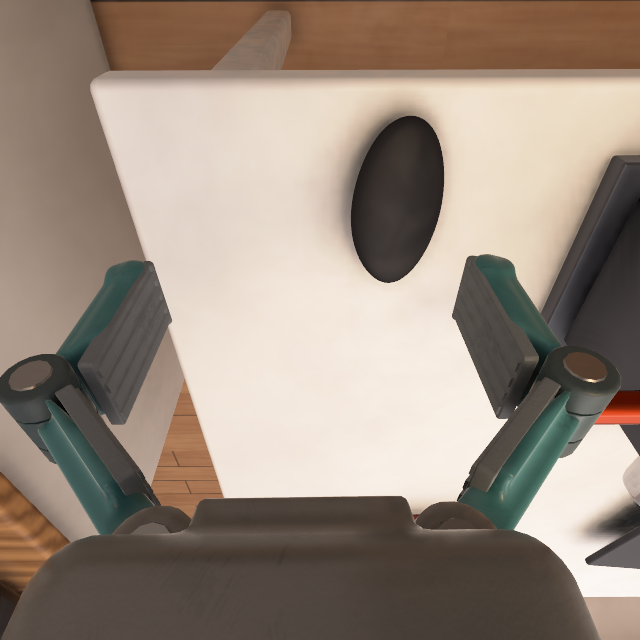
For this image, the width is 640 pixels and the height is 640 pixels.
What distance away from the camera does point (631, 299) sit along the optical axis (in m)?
0.256

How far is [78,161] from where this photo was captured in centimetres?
73.4

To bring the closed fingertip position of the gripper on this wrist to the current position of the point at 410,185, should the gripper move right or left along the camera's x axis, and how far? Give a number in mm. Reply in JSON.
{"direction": "right", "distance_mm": 54}

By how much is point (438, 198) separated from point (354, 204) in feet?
0.171

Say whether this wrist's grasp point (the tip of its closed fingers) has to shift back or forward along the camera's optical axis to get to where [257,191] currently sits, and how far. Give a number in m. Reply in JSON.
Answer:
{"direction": "forward", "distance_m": 0.124}

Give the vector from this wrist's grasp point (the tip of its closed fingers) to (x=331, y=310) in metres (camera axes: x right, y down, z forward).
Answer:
(0.012, 0.003, 0.189)

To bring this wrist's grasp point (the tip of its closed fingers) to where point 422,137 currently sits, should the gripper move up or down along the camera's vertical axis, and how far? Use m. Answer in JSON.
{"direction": "up", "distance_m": 0.088}

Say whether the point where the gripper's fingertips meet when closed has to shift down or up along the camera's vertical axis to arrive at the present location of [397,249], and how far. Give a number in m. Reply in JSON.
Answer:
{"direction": "up", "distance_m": 0.034}

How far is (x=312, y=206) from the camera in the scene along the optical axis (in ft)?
0.877

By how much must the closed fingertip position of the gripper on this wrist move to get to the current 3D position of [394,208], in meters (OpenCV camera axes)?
(0.046, -0.054, 0.105)

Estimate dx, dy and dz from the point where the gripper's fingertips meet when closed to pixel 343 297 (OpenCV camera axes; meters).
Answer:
(0.021, -0.007, 0.181)

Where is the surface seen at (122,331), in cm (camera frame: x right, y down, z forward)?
(-5.1, 0.3, 10.8)

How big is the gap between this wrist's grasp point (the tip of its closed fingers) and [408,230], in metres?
0.138

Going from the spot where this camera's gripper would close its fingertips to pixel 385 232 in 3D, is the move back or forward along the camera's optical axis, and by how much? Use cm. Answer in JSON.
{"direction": "forward", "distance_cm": 11.5}

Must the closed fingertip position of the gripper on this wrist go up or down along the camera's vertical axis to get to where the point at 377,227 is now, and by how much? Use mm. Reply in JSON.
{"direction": "up", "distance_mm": 45}

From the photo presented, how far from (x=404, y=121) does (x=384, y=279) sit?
100 mm

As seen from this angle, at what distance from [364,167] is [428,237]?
2.57 inches

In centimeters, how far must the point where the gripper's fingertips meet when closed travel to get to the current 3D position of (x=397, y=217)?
13.0

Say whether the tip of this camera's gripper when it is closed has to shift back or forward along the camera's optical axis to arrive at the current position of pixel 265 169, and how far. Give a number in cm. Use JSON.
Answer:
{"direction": "forward", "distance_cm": 11.5}

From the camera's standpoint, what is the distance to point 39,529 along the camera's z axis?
582 millimetres
